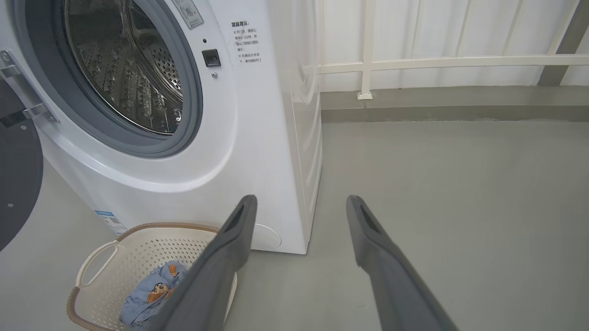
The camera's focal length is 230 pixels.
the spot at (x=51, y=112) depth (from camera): 40.9 cm
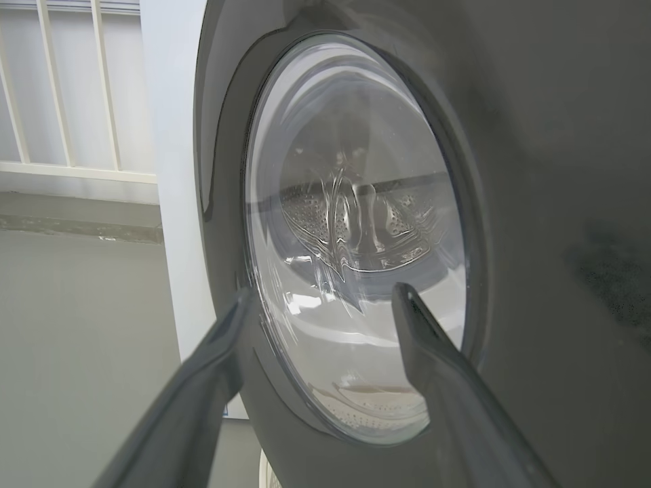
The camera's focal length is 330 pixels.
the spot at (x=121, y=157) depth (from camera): 125.2 cm
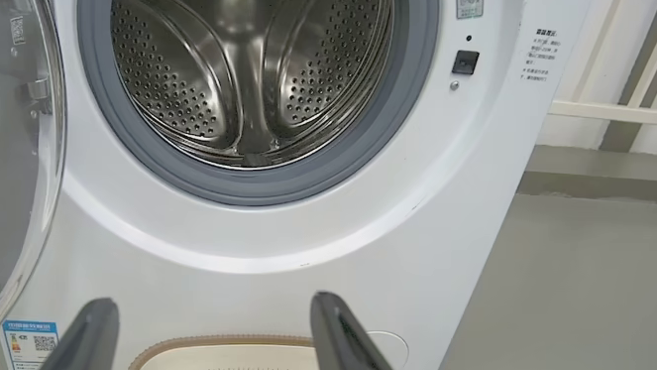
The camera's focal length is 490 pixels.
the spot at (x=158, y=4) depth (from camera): 63.2 cm
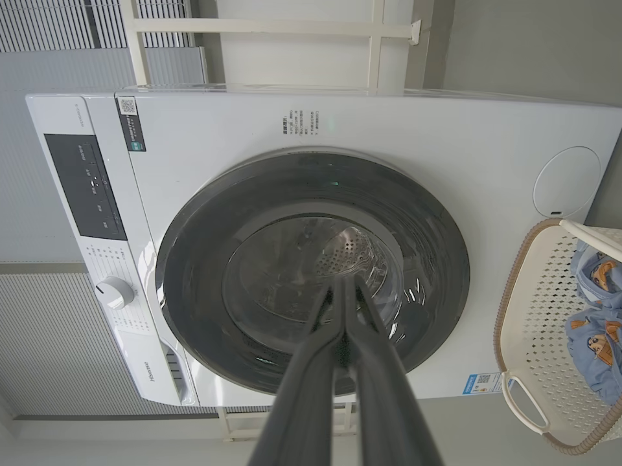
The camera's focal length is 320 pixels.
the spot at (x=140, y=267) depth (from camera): 49.8 cm
